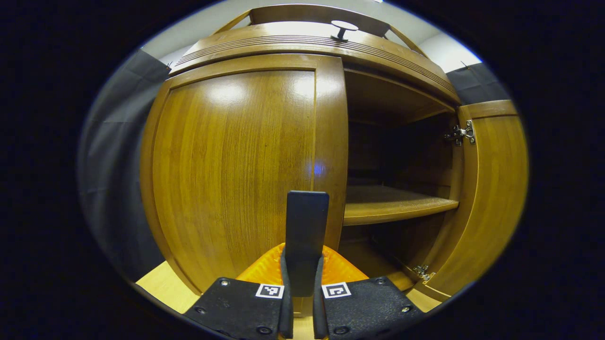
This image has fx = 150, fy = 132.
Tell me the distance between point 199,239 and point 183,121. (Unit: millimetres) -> 181
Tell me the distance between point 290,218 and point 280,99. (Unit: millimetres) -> 138
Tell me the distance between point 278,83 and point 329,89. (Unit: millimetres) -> 61
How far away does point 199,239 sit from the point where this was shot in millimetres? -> 148
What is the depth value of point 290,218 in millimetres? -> 102
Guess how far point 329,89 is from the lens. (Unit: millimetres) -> 148
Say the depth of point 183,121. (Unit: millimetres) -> 145
